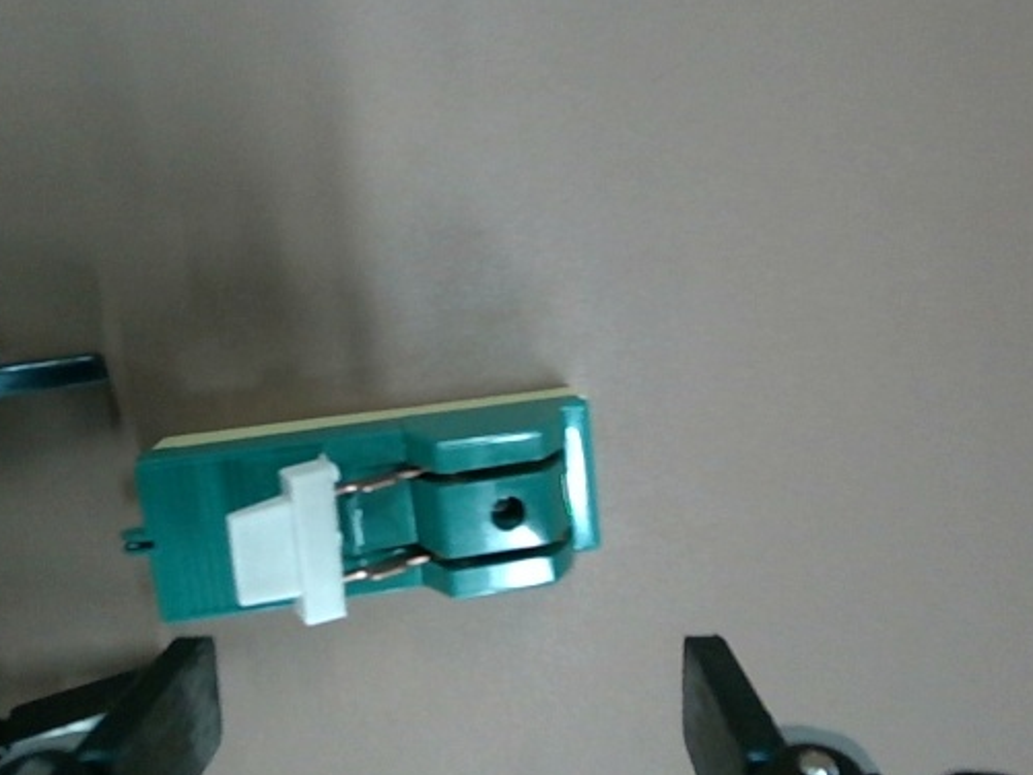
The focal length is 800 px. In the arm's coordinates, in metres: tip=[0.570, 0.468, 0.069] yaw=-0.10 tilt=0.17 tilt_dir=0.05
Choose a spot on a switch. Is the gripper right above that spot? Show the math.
Switch: at (370, 510)
Where the gripper would land: (431, 598)
Gap right in the picture ≈ -0.015 m
Gap up in the picture ≈ 0.023 m
Picture right, in the arm's axes = (cos(yaw), sin(yaw)) = (cos(-0.10), sin(-0.10)) = (0.995, -0.100)
Picture up, in the arm's axes = (-sin(yaw), cos(yaw)) = (0.100, 0.995)
Move = gap right × picture right + gap up × picture up = -0.015 × (0.995, -0.100) + 0.023 × (0.100, 0.995) = (-0.013, 0.024) m
Goal = tip + move = (0.570, 0.468) + (-0.013, 0.024) = (0.557, 0.492) m
Length of the move = √((-0.013)² + 0.024²) = 0.027 m
Lined up (within 0.02 m)? 0.027 ≥ 0.02, so no
